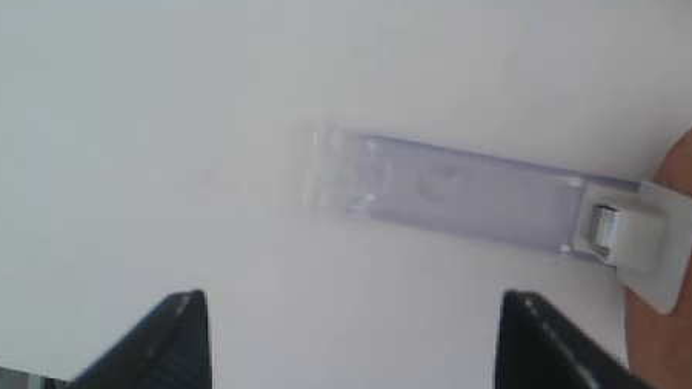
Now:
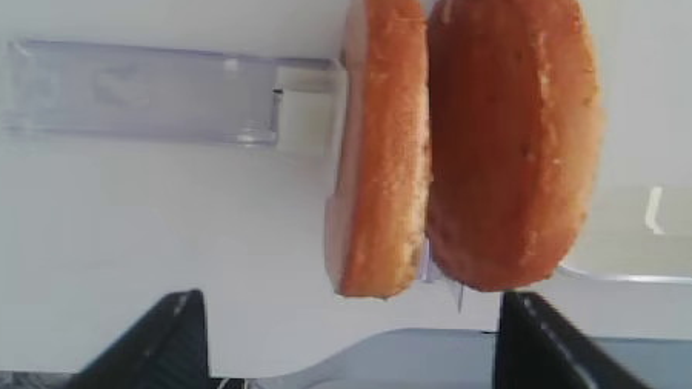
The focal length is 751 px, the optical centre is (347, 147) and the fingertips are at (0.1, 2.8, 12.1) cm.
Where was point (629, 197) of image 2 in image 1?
out of view
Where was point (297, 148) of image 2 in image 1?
[625, 262]
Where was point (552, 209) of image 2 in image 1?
out of view
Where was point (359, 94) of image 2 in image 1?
out of view
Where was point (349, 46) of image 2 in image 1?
out of view
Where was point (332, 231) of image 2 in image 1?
[658, 344]
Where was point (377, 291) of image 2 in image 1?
out of view
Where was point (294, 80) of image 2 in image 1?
[610, 199]
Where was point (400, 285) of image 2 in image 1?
out of view
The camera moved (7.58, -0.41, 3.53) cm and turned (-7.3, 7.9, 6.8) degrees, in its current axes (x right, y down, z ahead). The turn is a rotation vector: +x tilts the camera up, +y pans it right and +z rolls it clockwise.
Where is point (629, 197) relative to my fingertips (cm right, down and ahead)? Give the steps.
Match in image 1: out of view, so can't triangulate
Estimated depth: about 29.7 cm
Right of the camera = (x - centre x) * depth / focal length = (629 - 347) * 29.7 / 751 = 11.2 cm
Down from the camera = (y - centre y) * depth / focal length = (197 - 147) * 29.7 / 751 = 2.0 cm
Offset = (right, down, depth) - fingertips = (11.2, 2.0, 29.7) - (0.1, 2.8, 12.1) = (11.1, -0.8, 17.6) cm
Between the fingers? no
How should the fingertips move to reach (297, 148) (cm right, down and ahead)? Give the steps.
Match in image 1: (625, 262)
Lens distortion: small
Corrected for the turn = (625, 262) rotated by (7.3, -7.9, -6.8) degrees = (516, 137)
Parallax in x = 516 - 297 = 219 px
Pixels from centre = 516 - 347 = 169 px
Depth = (focal length * move right - pixels from centre * move ahead) / parallax = (751 * 7.58 - 169 * 3.53) / 219 = (5692.58 - 596.57) / 219 = 5096.01 / 219 = 23.3 cm
Right of the camera = (x - centre x) * depth / focal length = (297 - 347) * 23.3 / 751 = -1.6 cm
Down from the camera = (y - centre y) * depth / focal length = (148 - 147) * 23.3 / 751 = 0.0 cm
Offset = (right, down, depth) - fingertips = (-1.6, 0.0, 23.3) - (0.1, 2.8, 12.1) = (-1.7, -2.8, 11.2) cm
Between the fingers? no
